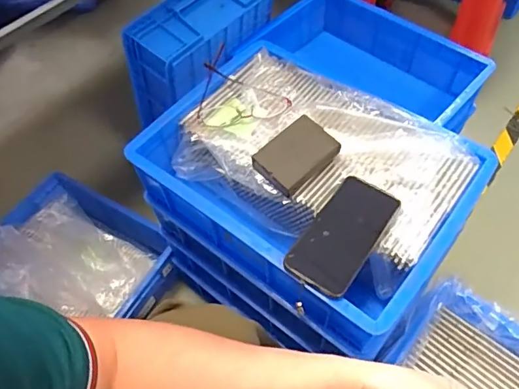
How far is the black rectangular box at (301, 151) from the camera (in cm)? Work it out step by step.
Edge pixels: (267, 180), (325, 131)
True size ≈ 10.1 cm
Size in pixels = √((325 − 267)² + (180 − 131)²) = 76 px
Focal length ≈ 450 px
Distance from the camera = focal length × true size / size in pixels = 450 × 10.1 / 76 = 59.8 cm
